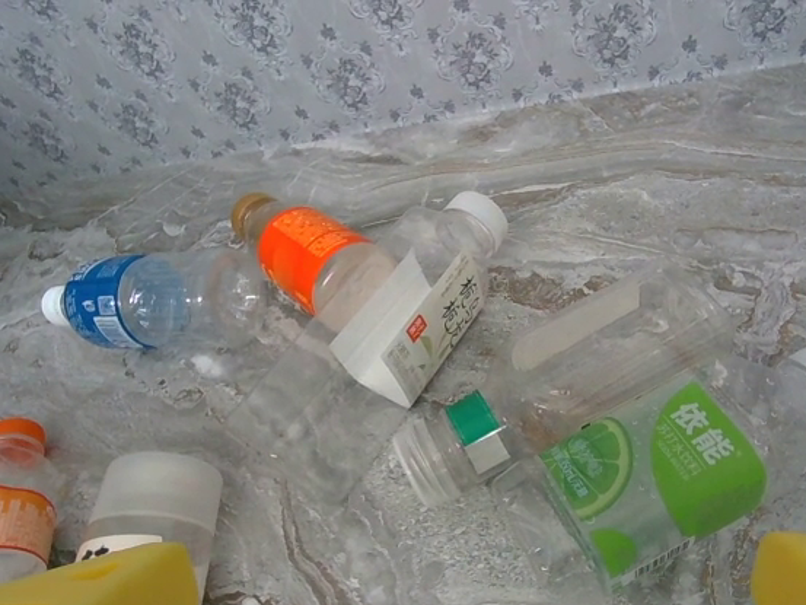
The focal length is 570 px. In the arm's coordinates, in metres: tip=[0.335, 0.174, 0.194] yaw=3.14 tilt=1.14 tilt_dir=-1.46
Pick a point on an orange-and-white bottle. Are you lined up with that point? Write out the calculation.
Orange-and-white bottle: pixel (26, 477)
Where the gripper would land if lowered vertically: below the picture
Offset right in the picture ≈ -0.298 m
Offset up in the picture ≈ 0.121 m
Picture right, in the arm's axes = (cos(yaw), sin(yaw)) = (cos(3.14), sin(3.14)) = (-1.000, 0.002)
Picture up, in the arm's axes = (-sin(yaw), cos(yaw)) = (-0.002, -1.000)
Move = offset right × picture right + offset up × picture up = -0.298 × (-1.000, 0.002) + 0.121 × (-0.002, -1.000) = (0.298, -0.122) m
New position = tip + move = (0.335, 0.174) + (0.298, -0.122) = (0.633, 0.052) m
Distance to move = √(0.298² + (-0.122)²) = 0.322 m
Lined up (within 0.02 m)? 0.322 ≥ 0.02, so no
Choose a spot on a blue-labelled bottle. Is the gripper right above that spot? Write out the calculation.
Blue-labelled bottle: pixel (196, 298)
Where the gripper would land if lowered vertically: below the picture
Offset right in the picture ≈ -0.199 m
Offset up in the picture ≈ 0.215 m
Picture right, in the arm's axes = (cos(yaw), sin(yaw)) = (cos(3.14), sin(3.14)) = (-1.000, 0.002)
Picture up, in the arm's axes = (-sin(yaw), cos(yaw)) = (-0.002, -1.000)
Move = offset right × picture right + offset up × picture up = -0.199 × (-1.000, 0.002) + 0.215 × (-0.002, -1.000) = (0.199, -0.215) m
New position = tip + move = (0.335, 0.174) + (0.199, -0.215) = (0.534, -0.041) m
Distance to move = √(0.199² + (-0.215)²) = 0.293 m
Lined up (within 0.02 m)? 0.293 ≥ 0.02, so no
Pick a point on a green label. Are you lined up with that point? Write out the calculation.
Green label: pixel (710, 477)
Where the gripper would land if lowered vertically: below the picture
Offset right in the picture ≈ 0.062 m
Offset up in the picture ≈ 0.065 m
Picture right, in the arm's axes = (cos(yaw), sin(yaw)) = (cos(3.14), sin(3.14)) = (-1.000, 0.002)
Picture up, in the arm's axes = (-sin(yaw), cos(yaw)) = (-0.002, -1.000)
Move = offset right × picture right + offset up × picture up = 0.062 × (-1.000, 0.002) + 0.065 × (-0.002, -1.000) = (-0.062, -0.065) m
New position = tip + move = (0.335, 0.174) + (-0.062, -0.065) = (0.273, 0.109) m
Distance to move = √((-0.062)² + (-0.065)²) = 0.090 m
Lined up (within 0.02 m)? 0.090 ≥ 0.02, so no
